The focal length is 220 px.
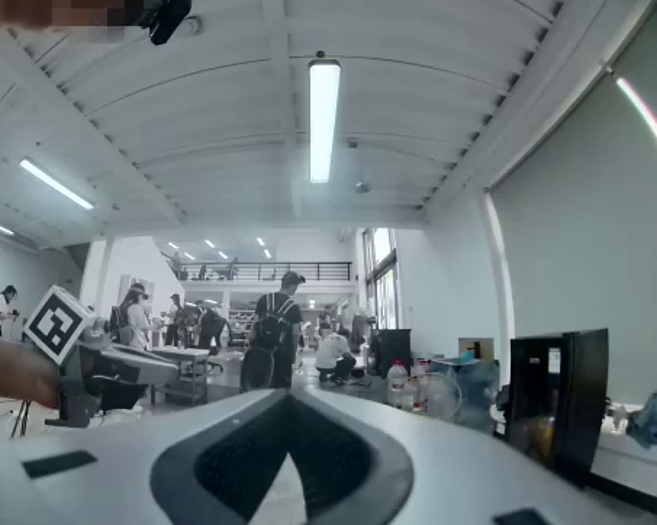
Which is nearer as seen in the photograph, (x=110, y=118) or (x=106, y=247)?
(x=110, y=118)

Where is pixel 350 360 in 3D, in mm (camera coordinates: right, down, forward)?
(379, 1542, 3288)

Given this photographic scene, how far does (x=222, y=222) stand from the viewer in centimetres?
307.5

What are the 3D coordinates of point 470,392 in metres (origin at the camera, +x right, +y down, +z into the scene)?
(1.329, 1.125, 1.654)

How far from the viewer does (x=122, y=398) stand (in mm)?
155

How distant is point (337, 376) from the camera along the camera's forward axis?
10.392 ft

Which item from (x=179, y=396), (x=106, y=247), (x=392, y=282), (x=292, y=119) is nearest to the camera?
(x=292, y=119)

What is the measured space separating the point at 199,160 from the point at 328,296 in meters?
4.999

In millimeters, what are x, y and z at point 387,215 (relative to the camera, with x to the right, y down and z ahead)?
(923, -727, 3373)

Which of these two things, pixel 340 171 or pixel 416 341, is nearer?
pixel 340 171

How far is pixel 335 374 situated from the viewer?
10.403 ft

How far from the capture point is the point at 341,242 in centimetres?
677.7

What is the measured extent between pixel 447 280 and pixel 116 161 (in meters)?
4.389

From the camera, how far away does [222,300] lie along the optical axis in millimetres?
4573

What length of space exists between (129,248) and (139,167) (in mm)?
2238

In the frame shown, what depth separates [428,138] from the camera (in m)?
2.070

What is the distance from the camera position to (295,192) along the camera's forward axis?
253.9cm

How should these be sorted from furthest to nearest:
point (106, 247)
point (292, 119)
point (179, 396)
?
point (106, 247) → point (179, 396) → point (292, 119)

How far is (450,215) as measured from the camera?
2.821m

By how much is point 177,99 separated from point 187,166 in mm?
895

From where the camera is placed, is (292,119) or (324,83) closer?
(324,83)

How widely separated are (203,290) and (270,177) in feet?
10.945

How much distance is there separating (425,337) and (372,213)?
2100 mm
